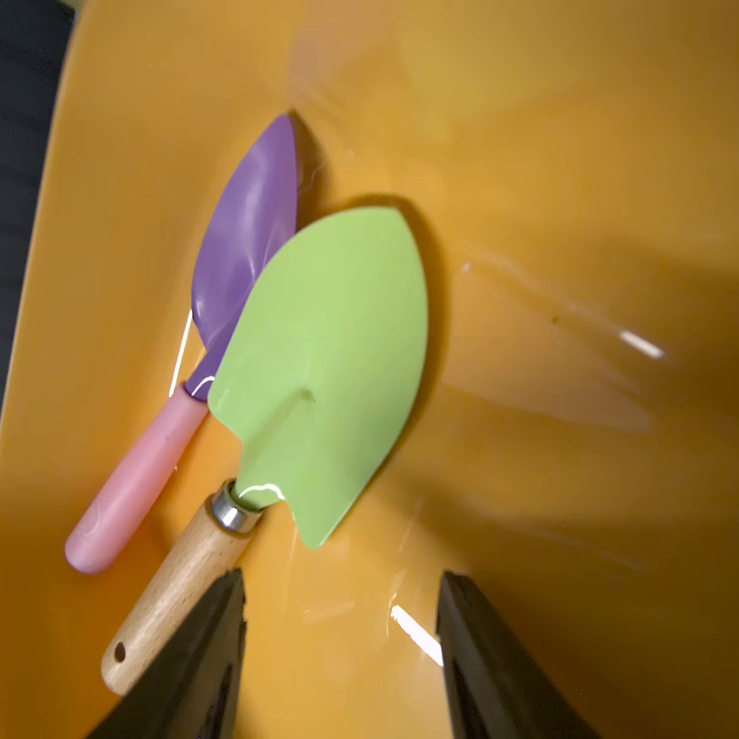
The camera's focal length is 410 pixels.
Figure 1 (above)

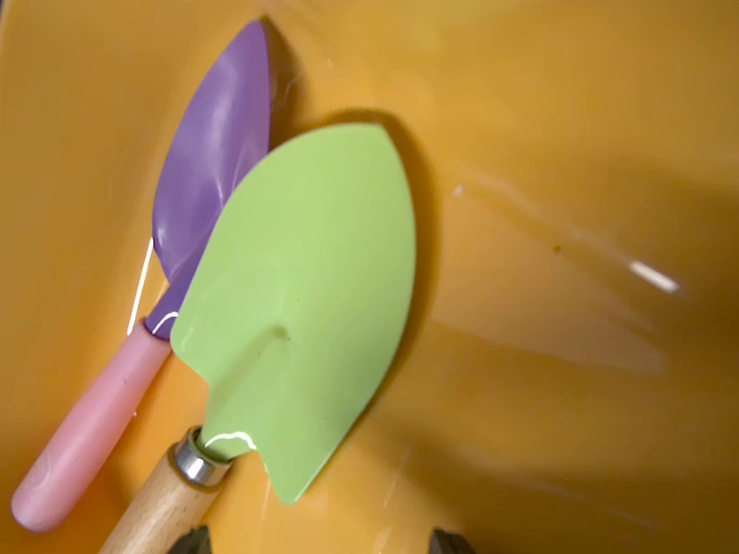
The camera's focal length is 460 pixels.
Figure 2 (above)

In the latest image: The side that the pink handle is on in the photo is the left.
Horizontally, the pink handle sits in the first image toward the left.
